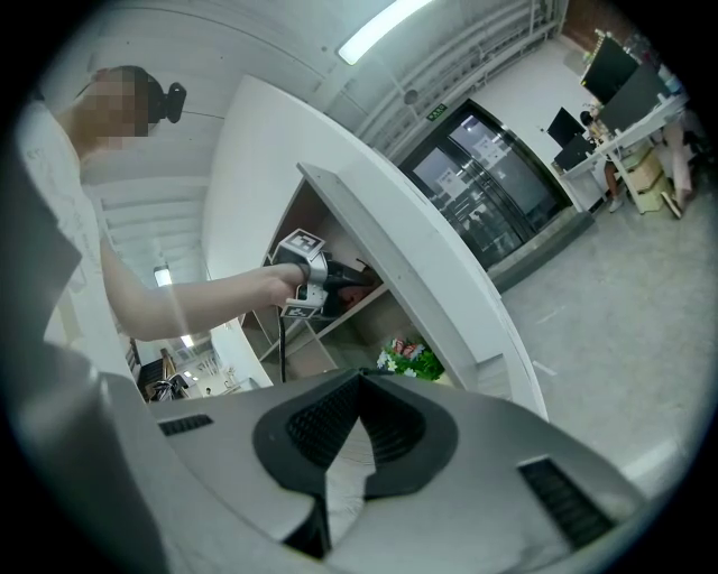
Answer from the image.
How far is point (341, 155) from where the picture was taken?
A. 41.4cm
B. 132.9cm
C. 74.2cm
D. 238.2cm

A. 41.4cm

which one closer to camera, point (341, 338) or point (312, 272)?
A. point (312, 272)
B. point (341, 338)

A. point (312, 272)

Find the distance between point (456, 352) and the camera.
A. 29.0cm
B. 14.2cm
C. 3.4cm
D. 6.9cm

A. 29.0cm

Point (429, 167) further away than point (388, 260)?
A. No
B. Yes

B. Yes

What depth does the camera see point (252, 221) at?
A. 22.9cm
B. 41.8cm
C. 12.5cm
D. 76.2cm

D. 76.2cm

